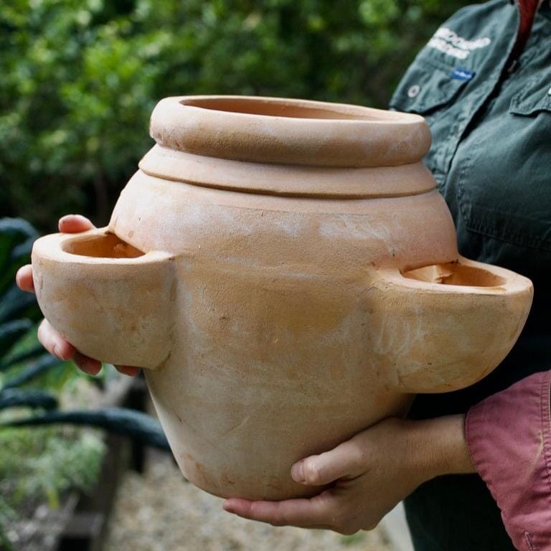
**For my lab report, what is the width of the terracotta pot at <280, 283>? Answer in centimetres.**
36.0

